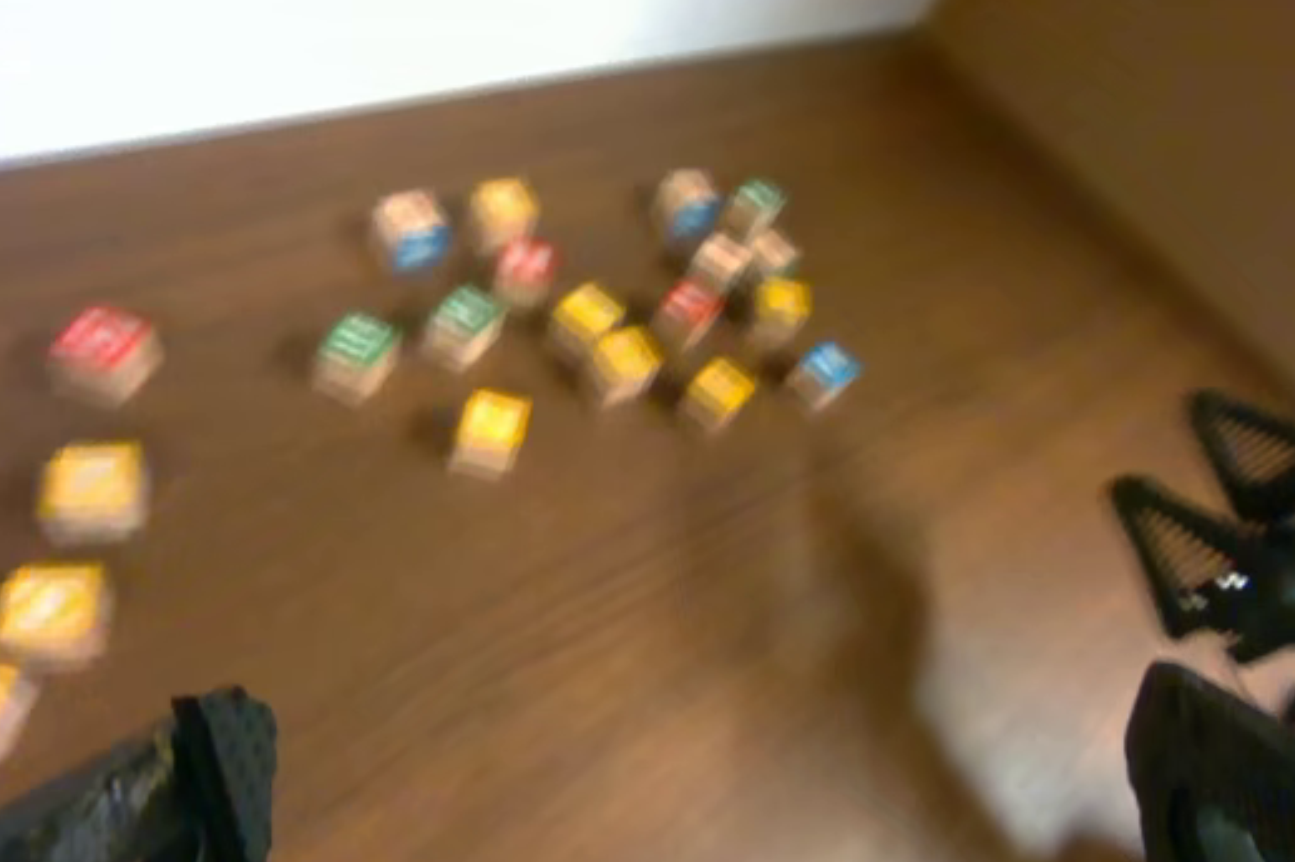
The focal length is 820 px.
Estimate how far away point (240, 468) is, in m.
0.425
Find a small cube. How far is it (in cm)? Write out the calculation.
Position in the image: (491, 428)
Endpoints: (481, 477), (499, 393)
Apparent size = √((499 - 481)² + (477 - 393)²) = 86 px
True size ≈ 4.9 cm
Depth = focal length × true size / apparent size = 820 × 4.9 / 86 = 46.7 cm
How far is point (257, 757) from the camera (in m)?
0.090
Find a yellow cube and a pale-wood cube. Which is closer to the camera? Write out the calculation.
Yellow cube: at (51, 611), depth ≈ 33.4 cm
Pale-wood cube: at (358, 353), depth ≈ 45.1 cm
Depths: 33.4 < 45.1
Closer to the camera: yellow cube
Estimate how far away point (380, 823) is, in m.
0.360
